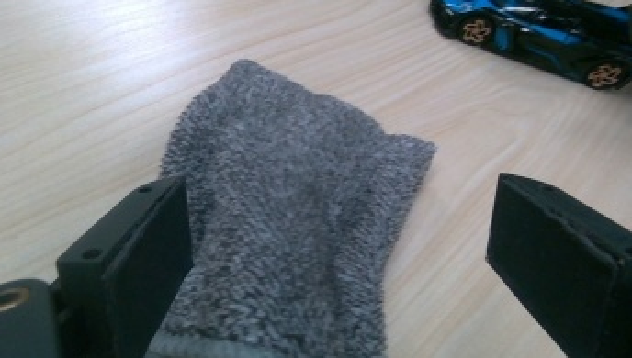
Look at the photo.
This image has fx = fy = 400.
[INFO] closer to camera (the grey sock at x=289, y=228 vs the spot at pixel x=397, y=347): the grey sock at x=289, y=228
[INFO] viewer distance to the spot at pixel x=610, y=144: 9.7 inches
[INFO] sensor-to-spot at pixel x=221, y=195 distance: 5.2 inches
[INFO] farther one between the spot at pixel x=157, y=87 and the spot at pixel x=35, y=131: the spot at pixel x=157, y=87
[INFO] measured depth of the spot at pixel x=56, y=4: 8.8 inches
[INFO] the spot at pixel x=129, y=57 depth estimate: 8.3 inches
